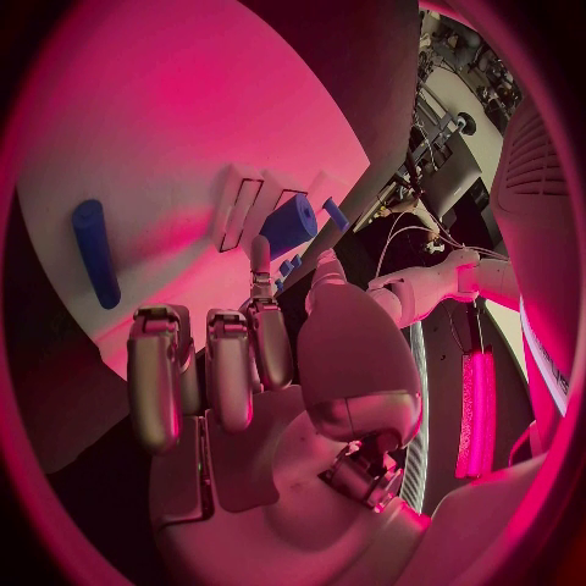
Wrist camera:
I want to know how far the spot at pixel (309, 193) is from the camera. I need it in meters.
0.175

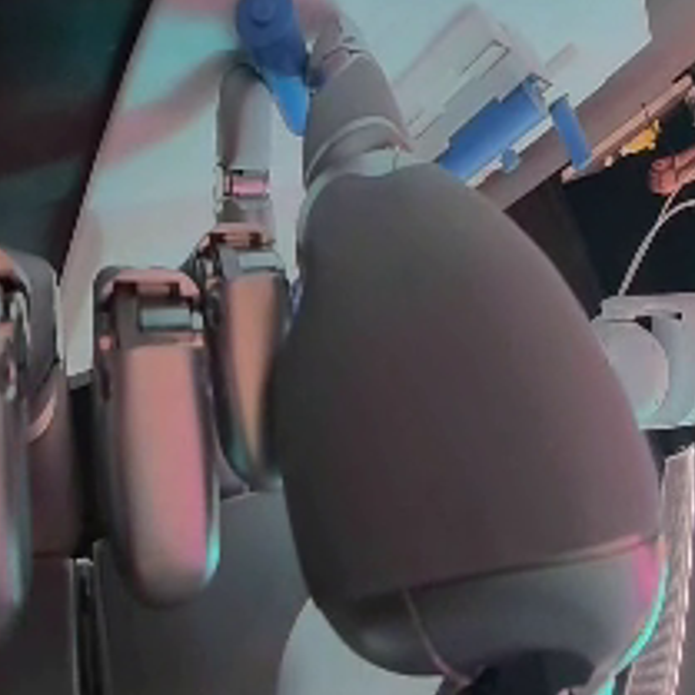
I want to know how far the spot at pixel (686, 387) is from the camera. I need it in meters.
0.361

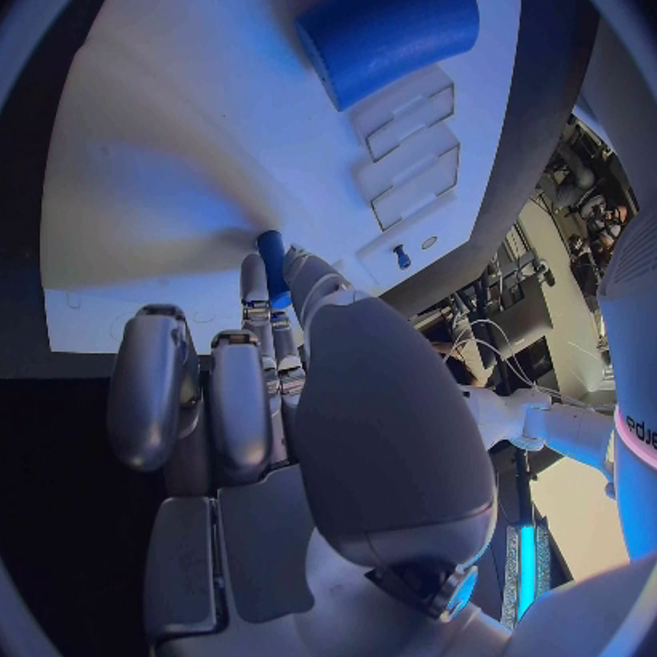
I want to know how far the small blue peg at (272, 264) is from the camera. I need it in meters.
0.126

